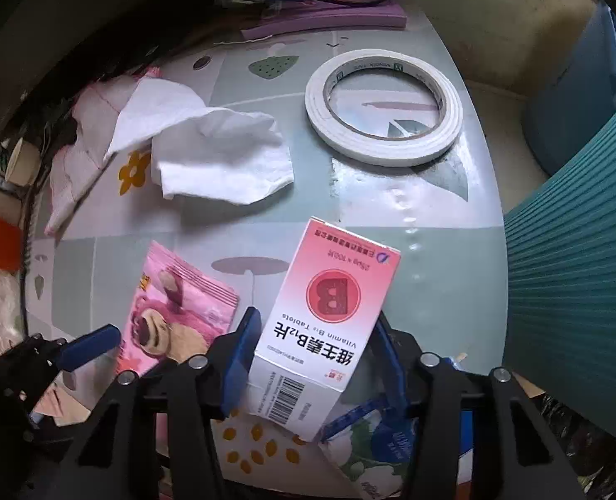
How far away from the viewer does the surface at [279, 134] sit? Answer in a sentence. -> The surface at [279, 134] sits 144 millimetres from the camera.
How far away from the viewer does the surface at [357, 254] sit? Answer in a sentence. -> The surface at [357, 254] sits 92 millimetres from the camera.
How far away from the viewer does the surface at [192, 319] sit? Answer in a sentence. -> The surface at [192, 319] sits 133 millimetres from the camera.
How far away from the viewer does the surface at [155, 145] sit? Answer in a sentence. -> The surface at [155, 145] sits 119 millimetres from the camera.
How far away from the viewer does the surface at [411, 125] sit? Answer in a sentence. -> The surface at [411, 125] sits 138 millimetres from the camera.
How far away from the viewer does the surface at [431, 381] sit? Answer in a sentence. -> The surface at [431, 381] sits 64 millimetres from the camera.
